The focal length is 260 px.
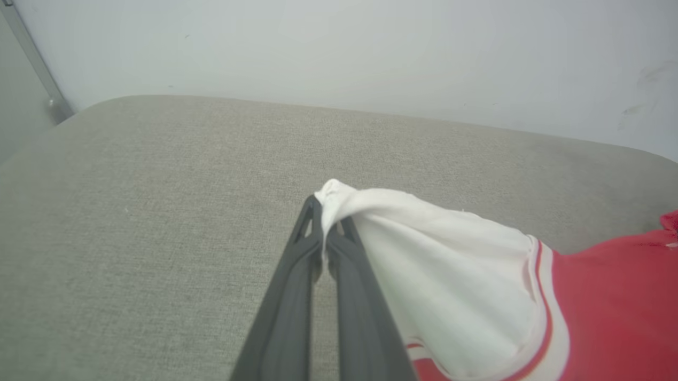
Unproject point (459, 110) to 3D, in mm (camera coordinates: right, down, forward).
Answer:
(286, -191, 613)

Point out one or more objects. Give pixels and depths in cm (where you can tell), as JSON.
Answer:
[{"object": "white sleeve", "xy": [424, 266]}, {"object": "pale wall", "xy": [339, 47], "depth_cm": 51.9}]

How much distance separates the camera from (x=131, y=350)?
0.503 ft

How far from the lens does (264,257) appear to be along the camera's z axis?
20.6 cm

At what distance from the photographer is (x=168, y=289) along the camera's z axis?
180 mm

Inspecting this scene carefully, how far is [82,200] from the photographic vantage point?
9.00 inches

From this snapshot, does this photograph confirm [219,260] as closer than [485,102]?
Yes

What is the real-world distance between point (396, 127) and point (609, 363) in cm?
33.0

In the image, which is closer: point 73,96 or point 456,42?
point 456,42

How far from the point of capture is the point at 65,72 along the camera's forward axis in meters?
0.56

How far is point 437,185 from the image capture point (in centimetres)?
29.2

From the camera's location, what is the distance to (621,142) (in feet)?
2.21

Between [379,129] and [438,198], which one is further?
[379,129]

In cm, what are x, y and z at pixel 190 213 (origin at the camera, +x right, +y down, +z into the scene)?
(-13.1, 2.0, 22.9)

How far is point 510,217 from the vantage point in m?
0.27

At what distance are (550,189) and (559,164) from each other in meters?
0.09

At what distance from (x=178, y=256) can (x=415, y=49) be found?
54.6cm

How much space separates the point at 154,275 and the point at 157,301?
0.070 ft
